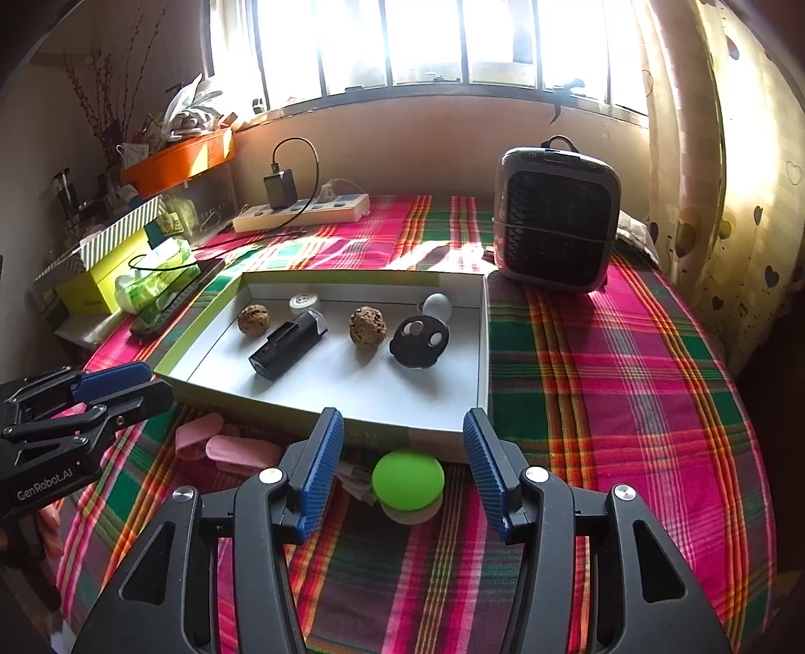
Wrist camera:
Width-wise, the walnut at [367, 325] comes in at 2.7 cm.
